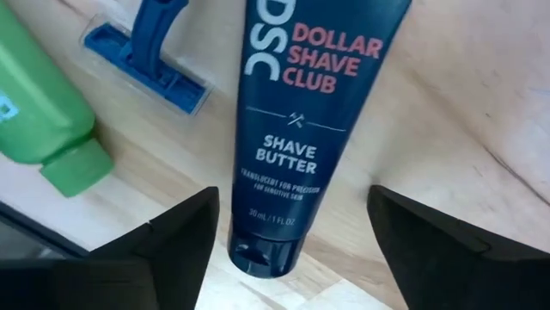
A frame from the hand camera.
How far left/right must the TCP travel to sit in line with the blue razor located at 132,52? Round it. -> Approximately 0.05 meters left.
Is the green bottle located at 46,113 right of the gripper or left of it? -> Pretty sure it's left.
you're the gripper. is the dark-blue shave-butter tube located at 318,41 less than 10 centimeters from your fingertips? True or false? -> true
